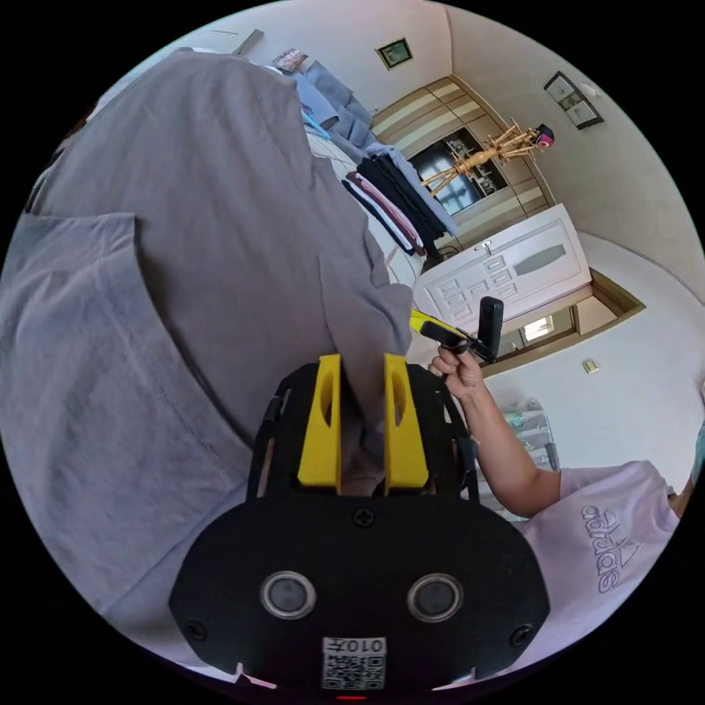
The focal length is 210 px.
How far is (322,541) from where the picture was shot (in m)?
0.040

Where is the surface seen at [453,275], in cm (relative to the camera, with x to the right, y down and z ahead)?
(126.4, -108.7, 237.7)

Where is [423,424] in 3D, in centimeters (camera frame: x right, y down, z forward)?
(2.8, 2.7, 8.0)

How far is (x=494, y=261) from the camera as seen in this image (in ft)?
6.745

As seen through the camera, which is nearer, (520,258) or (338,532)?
(338,532)

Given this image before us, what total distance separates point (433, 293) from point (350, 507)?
2.924m

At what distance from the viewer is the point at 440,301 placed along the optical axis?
262.8 cm

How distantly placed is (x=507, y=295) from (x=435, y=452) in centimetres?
301.3

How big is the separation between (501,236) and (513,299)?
2.761 ft

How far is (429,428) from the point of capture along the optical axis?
0.255 feet

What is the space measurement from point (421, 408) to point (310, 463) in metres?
0.052

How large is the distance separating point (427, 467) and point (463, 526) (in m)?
0.026

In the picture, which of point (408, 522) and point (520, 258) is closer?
point (408, 522)

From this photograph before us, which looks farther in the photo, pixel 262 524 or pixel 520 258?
pixel 520 258

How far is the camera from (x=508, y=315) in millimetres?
2301

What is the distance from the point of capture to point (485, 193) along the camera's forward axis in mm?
2707

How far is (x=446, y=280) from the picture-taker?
8.033ft

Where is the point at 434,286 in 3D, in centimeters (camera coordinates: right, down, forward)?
(105.2, -96.8, 256.2)

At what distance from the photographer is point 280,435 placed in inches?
2.97

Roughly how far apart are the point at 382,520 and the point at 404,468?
0.073 ft

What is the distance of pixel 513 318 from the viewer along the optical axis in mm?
2286
